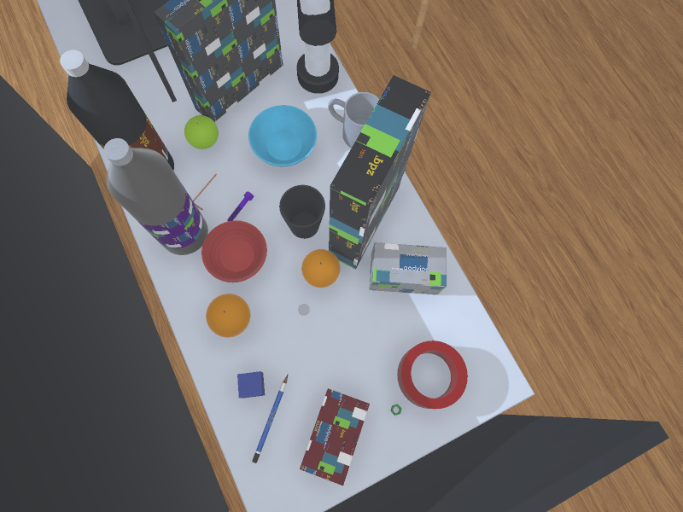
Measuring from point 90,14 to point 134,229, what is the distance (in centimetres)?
48.3

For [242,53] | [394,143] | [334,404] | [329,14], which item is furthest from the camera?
[242,53]

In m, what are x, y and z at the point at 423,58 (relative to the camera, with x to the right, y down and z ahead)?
(0.349, -0.846, 2.163)

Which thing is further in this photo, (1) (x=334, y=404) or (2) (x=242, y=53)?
(2) (x=242, y=53)

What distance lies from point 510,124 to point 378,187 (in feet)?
5.46

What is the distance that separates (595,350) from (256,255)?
57.29 inches

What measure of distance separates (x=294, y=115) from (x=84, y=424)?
2.325 feet

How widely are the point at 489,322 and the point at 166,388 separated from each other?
111.0 cm

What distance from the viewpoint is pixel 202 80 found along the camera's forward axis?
870 mm

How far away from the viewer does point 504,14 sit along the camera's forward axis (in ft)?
7.36

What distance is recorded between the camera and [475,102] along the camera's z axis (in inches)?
83.02

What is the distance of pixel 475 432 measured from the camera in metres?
1.06

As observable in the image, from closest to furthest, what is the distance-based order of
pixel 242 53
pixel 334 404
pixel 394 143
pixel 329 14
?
pixel 394 143
pixel 334 404
pixel 329 14
pixel 242 53

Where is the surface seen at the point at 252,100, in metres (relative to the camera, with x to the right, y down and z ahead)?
(-0.177, -0.310, 1.005)

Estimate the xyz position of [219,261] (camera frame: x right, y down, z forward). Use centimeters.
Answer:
(-21.7, 1.0, 90.3)

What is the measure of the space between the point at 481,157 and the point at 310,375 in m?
1.46

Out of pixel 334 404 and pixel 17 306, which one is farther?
pixel 17 306

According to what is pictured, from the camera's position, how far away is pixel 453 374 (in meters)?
0.84

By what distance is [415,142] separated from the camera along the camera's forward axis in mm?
2047

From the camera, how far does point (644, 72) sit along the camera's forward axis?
2.18 metres

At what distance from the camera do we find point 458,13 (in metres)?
2.24

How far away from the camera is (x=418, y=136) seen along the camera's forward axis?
2.06 m

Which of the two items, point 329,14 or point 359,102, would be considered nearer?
point 329,14
